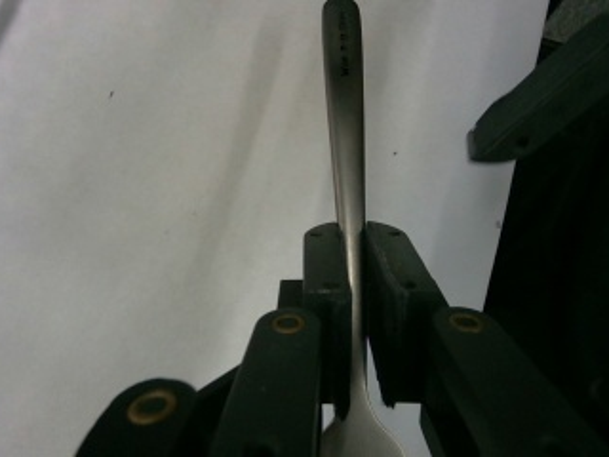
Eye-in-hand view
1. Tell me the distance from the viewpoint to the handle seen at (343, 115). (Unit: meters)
around 0.101 m
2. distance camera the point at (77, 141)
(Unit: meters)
around 0.178 m
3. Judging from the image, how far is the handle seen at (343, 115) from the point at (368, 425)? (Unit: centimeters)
around 7.2 cm
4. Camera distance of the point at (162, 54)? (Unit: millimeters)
around 189 mm
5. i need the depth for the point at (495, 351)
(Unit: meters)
around 0.055 m
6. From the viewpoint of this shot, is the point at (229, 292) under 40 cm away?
yes
